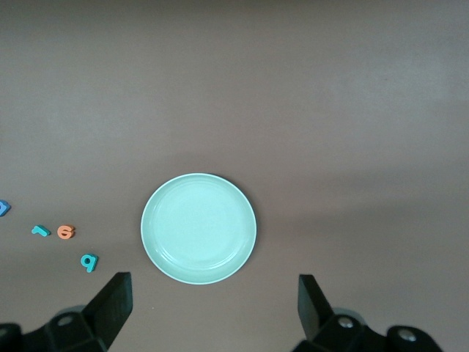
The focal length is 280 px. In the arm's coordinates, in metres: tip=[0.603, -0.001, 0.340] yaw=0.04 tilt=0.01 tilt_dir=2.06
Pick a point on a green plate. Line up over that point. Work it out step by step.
Green plate: pixel (198, 228)
Spot straight below the gripper: (229, 191)
Offset right in the picture ≈ -0.056 m
Offset up in the picture ≈ -0.067 m
Picture right, in the arm's axes = (cos(yaw), sin(yaw)) = (cos(0.04), sin(0.04)) = (0.999, 0.040)
Picture up, in the arm's axes = (-sin(yaw), cos(yaw)) = (-0.040, 0.999)
Move = offset right × picture right + offset up × picture up = -0.056 × (0.999, 0.040) + (-0.067) × (-0.040, 0.999) = (-0.053, -0.069) m
Goal = tip + move = (0.603, -0.001) + (-0.053, -0.069) = (0.550, -0.070) m
Distance to move = √((-0.053)² + (-0.069)²) = 0.087 m
Lined up to begin with (within 0.02 m)? 0.087 ≥ 0.02, so no
